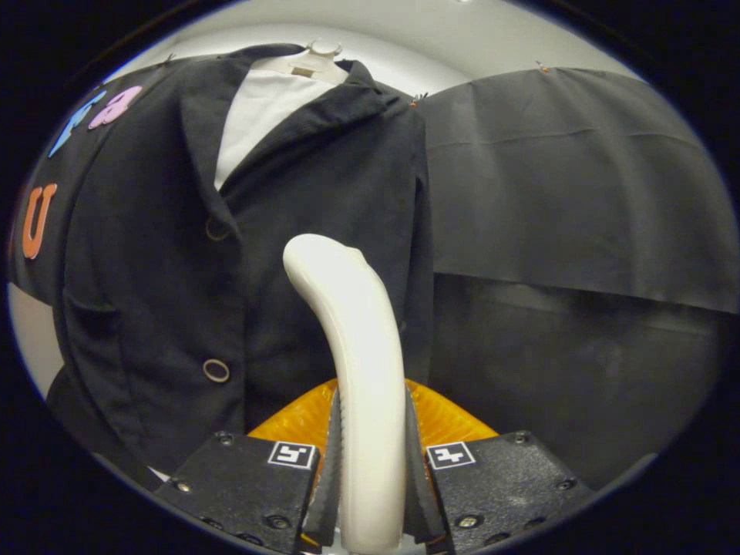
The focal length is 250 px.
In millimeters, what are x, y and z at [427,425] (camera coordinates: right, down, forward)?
(24, 72, 86)

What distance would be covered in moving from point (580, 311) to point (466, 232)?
0.955 feet

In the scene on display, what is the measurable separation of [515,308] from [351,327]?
0.403 m

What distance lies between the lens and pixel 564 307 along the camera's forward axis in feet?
1.084

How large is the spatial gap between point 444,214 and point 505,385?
44.1cm

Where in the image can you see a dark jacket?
[279, 231]

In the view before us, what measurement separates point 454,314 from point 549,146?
45.7 centimetres

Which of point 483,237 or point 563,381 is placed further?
point 483,237

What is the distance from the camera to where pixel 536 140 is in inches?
12.90

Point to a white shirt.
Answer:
(256,115)

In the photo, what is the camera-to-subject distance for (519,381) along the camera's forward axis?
374 millimetres

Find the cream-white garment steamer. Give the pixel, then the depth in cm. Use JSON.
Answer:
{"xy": [355, 346], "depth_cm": 11.4}

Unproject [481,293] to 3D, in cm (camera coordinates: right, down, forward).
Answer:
(22.4, 3.6, 46.4)

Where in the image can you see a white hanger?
(310, 58)

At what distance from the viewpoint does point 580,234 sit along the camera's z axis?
286 mm

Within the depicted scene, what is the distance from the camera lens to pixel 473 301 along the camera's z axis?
1.570 ft

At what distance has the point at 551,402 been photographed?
1.005 feet

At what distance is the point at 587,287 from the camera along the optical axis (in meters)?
0.280

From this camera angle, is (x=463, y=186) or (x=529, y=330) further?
(x=463, y=186)

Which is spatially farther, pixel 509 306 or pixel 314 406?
pixel 509 306

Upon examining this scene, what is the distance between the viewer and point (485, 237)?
443mm
